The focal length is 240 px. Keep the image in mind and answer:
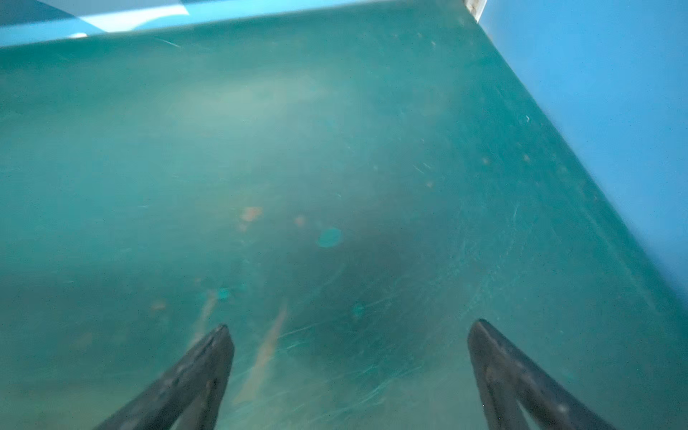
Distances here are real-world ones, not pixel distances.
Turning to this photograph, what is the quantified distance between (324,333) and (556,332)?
0.157 meters

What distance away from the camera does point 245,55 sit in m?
0.293

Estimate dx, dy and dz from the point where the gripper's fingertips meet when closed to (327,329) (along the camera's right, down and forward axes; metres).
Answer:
(-0.010, 0.029, 0.071)

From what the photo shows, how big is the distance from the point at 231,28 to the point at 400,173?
0.294 m

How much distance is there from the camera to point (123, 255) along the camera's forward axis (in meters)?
0.187

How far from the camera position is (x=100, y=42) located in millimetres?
306

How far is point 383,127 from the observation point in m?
0.241

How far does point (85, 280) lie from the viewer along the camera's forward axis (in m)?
0.179

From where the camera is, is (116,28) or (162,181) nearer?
(162,181)

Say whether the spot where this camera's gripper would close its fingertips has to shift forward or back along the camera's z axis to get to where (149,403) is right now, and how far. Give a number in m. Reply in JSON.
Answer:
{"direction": "back", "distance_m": 0.034}

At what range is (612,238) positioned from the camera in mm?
192

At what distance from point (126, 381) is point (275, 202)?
14.3 cm

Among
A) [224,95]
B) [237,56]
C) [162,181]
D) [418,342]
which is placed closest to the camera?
[418,342]

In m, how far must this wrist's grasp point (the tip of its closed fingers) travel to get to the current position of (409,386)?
0.090

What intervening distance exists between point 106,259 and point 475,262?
0.930 ft

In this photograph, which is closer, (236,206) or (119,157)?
(236,206)

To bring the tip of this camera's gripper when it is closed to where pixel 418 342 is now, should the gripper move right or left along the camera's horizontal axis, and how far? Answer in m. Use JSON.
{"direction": "right", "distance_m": 0.051}

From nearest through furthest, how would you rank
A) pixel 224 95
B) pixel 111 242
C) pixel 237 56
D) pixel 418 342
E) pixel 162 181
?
pixel 418 342 < pixel 111 242 < pixel 162 181 < pixel 224 95 < pixel 237 56

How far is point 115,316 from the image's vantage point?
16.8 cm

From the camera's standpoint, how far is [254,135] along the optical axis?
239 millimetres

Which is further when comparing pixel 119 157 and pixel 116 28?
pixel 116 28

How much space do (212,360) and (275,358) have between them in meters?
0.087

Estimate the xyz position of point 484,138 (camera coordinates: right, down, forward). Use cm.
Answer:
(13.6, -6.1, 23.4)

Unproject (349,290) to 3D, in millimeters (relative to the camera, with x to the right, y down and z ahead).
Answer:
(4, 58, 176)

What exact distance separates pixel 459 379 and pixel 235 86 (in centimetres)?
32.2

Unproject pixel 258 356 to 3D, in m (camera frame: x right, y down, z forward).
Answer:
(-0.056, 0.093, 0.158)

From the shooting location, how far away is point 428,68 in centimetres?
27.9
